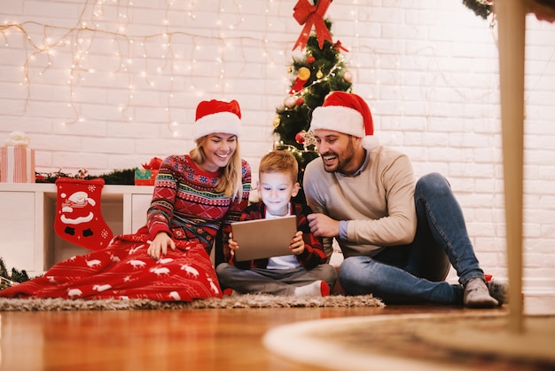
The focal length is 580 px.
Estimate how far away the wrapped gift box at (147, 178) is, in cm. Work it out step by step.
Opposite edges: (134, 175), (157, 175)
Real size: about 10.6 cm
Size in pixels = 157 - 134 = 23 px
Depth = focal length * real size / size in pixels = 580 * 10.6 / 23 = 267.3 cm
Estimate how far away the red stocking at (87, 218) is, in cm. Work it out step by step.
Opposite edges: (90, 179), (90, 250)
Real size: about 31.6 cm
Size in pixels = 250 - 179 = 71 px
Depth = focal length * real size / size in pixels = 580 * 31.6 / 71 = 258.1 cm
